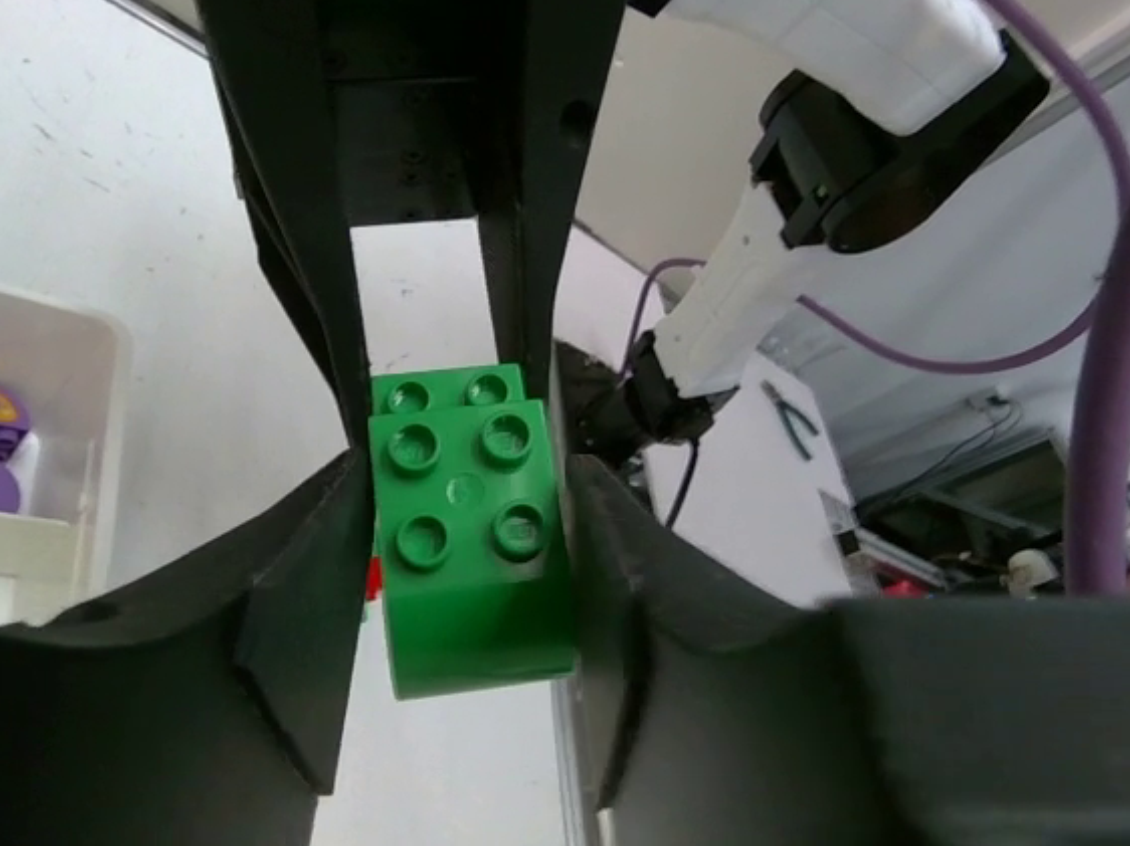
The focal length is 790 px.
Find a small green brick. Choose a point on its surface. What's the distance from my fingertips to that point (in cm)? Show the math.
Where the fingertips would meet: pixel (467, 470), depth ≈ 14.9 cm
Small green brick: pixel (467, 503), depth ≈ 13.6 cm
Ahead = object depth - fingertip depth = 13.6 - 14.9 = -1.3 cm
Right of the fingertips ≈ 0.1 cm
Down from the fingertips ≈ 0.4 cm
Total distance = √(ahead² + right² + down²) = √((-1.3)² + 0.1² + 0.4²) = 1.4 cm
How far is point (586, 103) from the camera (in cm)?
15.5
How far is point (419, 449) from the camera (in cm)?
14.3
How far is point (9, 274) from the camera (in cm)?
43.1
